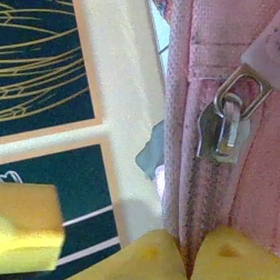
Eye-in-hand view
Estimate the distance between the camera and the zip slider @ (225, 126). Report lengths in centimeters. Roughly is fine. approx. 8 centimeters
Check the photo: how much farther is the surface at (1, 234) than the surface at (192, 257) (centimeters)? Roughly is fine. approx. 5 centimeters
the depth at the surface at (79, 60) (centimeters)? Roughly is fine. approx. 74 centimeters
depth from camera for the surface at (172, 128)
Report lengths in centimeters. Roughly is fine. approx. 9 centimeters
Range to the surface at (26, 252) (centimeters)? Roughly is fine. approx. 14 centimeters
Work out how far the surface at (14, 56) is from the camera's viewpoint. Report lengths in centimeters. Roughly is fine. approx. 72 centimeters
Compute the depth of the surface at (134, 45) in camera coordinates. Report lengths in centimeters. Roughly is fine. approx. 75 centimeters
